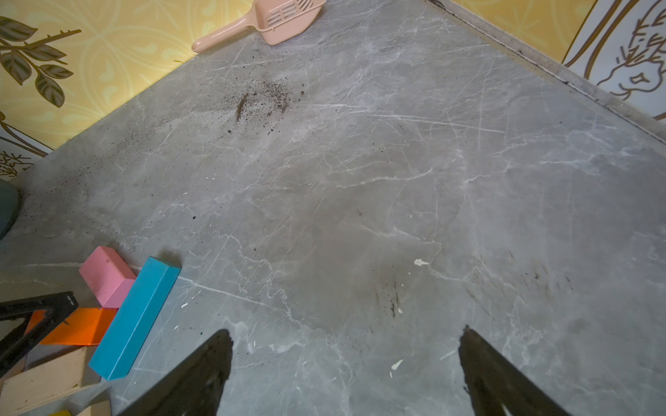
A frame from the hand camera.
> Where does the blue block @ (116,353) sit laterally compared with the fingertips?
Something like 19.0 centimeters left.
> How distant is the tan block @ (63,376) from the gripper fingertips?
Around 27.6 centimeters, I'd say.
> In the hand cam, gripper up or down to aim squarely at the blue block @ (116,353)?
Down from the camera's view.
> Is the orange block @ (84,327) left or right of the robot hand?
The answer is left.
> Estimate how far the pink block @ (107,275) sits to the left or right of the gripper tips.
Maybe 22.9 centimeters left.
> How far should I advance the hand so its fingertips are level with the orange block @ (84,327)?
Looks like 8.2 centimeters.
